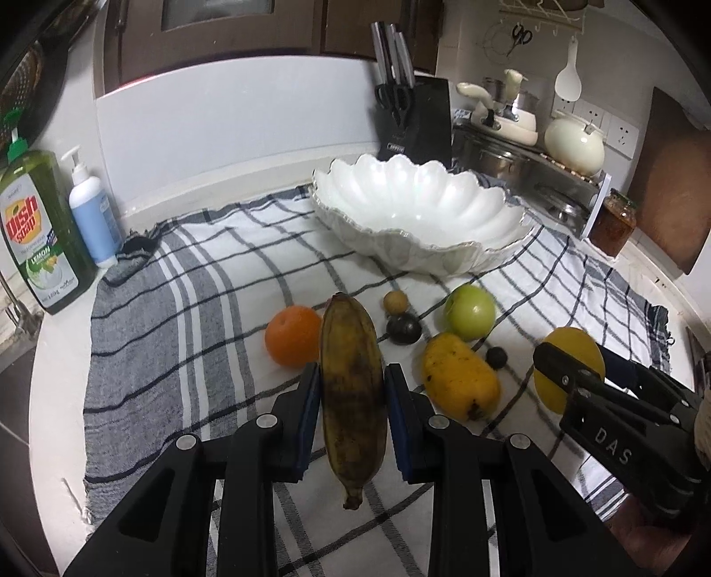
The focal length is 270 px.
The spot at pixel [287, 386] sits 19.5 cm from the camera.
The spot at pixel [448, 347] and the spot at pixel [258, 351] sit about 15.0 cm from each other.
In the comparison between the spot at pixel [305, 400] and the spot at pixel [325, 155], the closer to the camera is the spot at pixel [305, 400].
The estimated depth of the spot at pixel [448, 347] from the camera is 19.1 cm.
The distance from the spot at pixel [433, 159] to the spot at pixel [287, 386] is 51.0 cm.
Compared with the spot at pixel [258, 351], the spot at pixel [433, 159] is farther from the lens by 27.6 cm.
